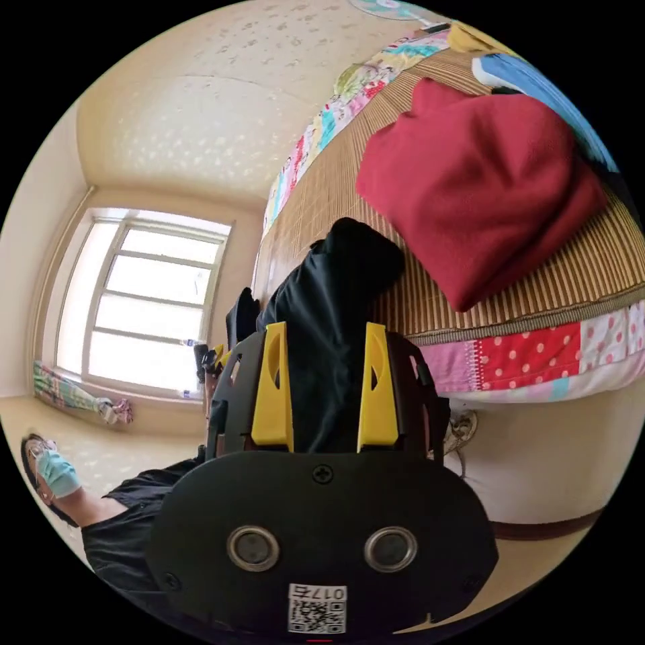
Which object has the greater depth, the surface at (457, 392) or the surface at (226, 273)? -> The surface at (226, 273).
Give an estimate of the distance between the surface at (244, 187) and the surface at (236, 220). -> Around 1.2 feet.
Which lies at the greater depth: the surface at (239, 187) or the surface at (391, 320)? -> The surface at (239, 187).
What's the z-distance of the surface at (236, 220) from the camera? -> Around 5.5 feet.
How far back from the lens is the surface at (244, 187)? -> Around 4.8 feet.
